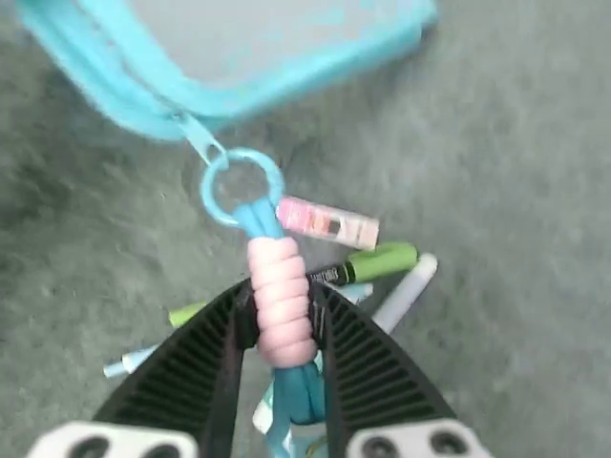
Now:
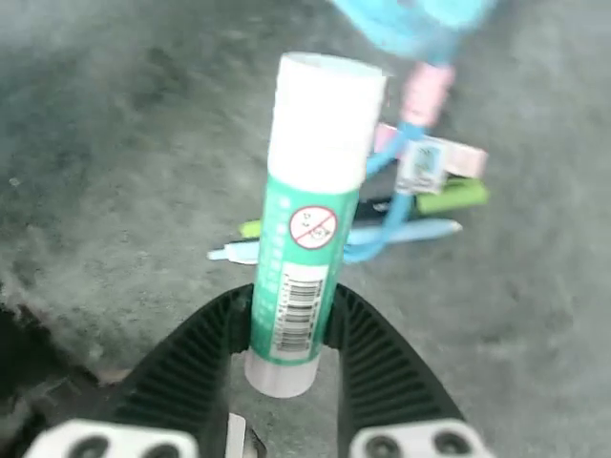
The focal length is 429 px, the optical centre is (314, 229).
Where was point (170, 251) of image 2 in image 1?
[56, 381]
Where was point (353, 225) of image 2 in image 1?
hidden
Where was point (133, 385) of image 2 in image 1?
on the gripper
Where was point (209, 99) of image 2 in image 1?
[88, 208]
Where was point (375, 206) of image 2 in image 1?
hidden
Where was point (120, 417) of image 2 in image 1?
on the gripper
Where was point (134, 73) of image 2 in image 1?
[5, 195]
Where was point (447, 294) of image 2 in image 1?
hidden
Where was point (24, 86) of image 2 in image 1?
out of view
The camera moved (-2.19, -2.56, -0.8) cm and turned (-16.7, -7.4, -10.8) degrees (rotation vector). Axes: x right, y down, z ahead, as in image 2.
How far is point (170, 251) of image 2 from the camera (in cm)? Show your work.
Match in image 1: (56, 381)
Lens distortion: small
Without the rotation = (56, 381) rotated by (16.7, 7.4, 10.8) degrees = (125, 205)
Parallax in y = 205 - 251 = -46 px
Pixels from centre = 205 - 229 = -24 px
Depth = (focal length * move down - pixels from centre * move ahead) / parallax = (429 * (-2.56) - (-24) * (-0.8)) / (-46) = (-1098.24 - 19.2) / (-46) = -1117.44 / (-46) = 24.3 cm
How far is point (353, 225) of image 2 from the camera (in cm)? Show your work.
Match in image 1: hidden, so can't triangulate
Depth ~ 24.8 cm
